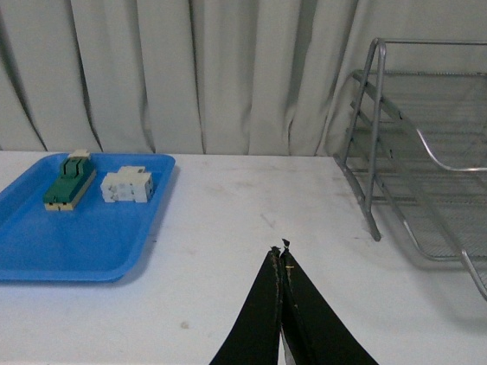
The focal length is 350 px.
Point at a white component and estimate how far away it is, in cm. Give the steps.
Pixel: (126, 184)
Edges: (101, 184), (153, 184)
Span in pixels = 153 - 101 = 52 px
Real span ≈ 8.3 cm
Depth = focal length * real span / span in pixels = 350 * 8.3 / 52 = 55.9 cm
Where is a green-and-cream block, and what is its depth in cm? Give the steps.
Pixel: (68, 181)
Edges: (58, 175), (85, 190)
Span in pixels = sqrt((85 - 58)^2 + (190 - 175)^2) = 31 px
Real span ≈ 5.2 cm
Depth = focal length * real span / span in pixels = 350 * 5.2 / 31 = 58.7 cm
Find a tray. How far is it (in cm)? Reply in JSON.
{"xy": [18, 255], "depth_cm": 47.1}
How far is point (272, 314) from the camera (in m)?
0.07
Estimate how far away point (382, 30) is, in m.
0.59
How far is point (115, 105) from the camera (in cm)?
66.6
